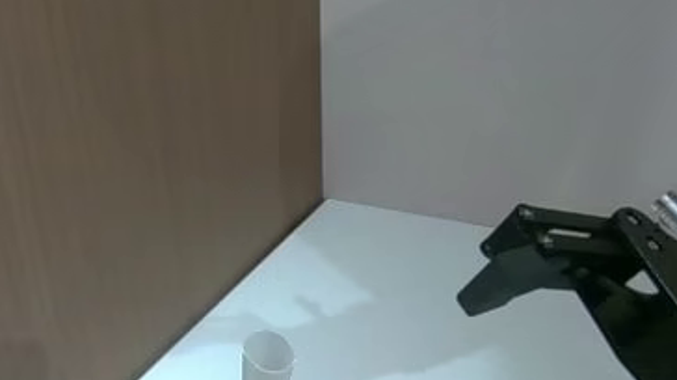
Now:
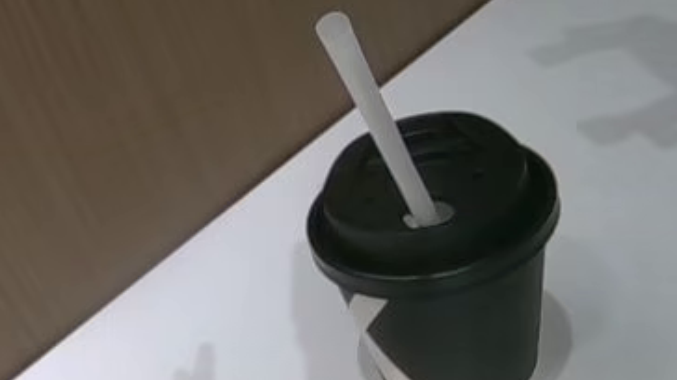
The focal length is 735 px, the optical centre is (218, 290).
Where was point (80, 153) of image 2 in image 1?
out of view
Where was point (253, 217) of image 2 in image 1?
out of view
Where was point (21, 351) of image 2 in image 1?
out of view
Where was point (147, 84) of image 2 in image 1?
out of view
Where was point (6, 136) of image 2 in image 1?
out of view
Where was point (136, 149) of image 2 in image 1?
out of view
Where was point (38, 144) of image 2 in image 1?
out of view
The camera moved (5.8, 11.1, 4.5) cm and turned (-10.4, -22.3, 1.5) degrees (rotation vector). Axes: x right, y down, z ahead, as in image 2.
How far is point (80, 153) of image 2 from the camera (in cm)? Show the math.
Same point in image 1: out of view, so can't triangulate
Depth by eye ≈ 42.1 cm
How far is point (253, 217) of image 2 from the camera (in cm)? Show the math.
Same point in image 1: out of view, so can't triangulate
Depth by eye ≈ 47.7 cm
